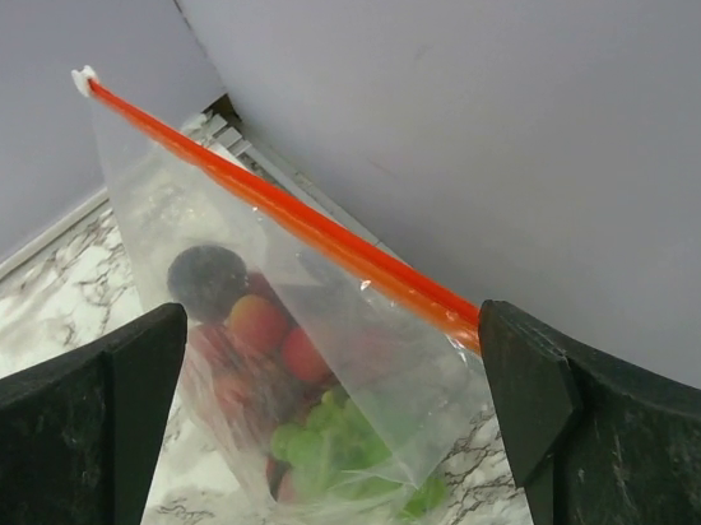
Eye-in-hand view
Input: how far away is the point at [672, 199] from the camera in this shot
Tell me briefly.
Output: That's 172 millimeters.
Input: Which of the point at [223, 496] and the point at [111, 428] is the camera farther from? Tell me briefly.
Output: The point at [223, 496] sits farther back.
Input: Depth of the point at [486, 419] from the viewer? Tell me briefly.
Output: Depth: 336 millimeters.
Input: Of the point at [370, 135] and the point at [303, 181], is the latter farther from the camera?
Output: yes
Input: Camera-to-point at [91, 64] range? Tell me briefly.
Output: The depth is 441 millimeters.
